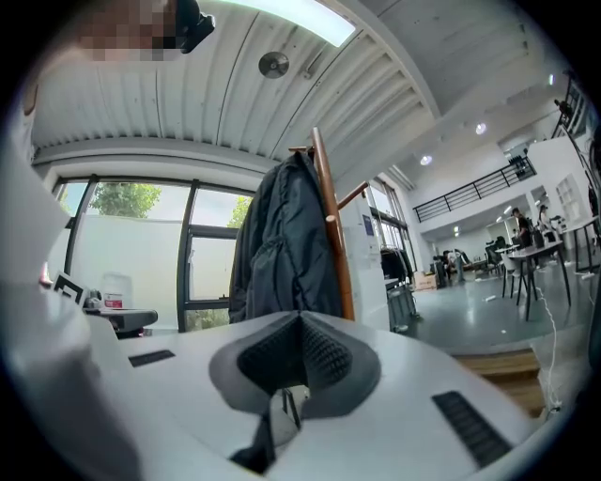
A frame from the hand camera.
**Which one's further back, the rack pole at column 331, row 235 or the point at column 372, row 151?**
The point at column 372, row 151.

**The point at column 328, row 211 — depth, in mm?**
303mm.

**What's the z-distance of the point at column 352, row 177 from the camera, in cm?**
216.3cm.

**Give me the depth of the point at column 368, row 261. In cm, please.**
188.5cm.

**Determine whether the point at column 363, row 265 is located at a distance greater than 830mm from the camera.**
Yes.

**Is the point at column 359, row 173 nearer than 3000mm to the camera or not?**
Yes.

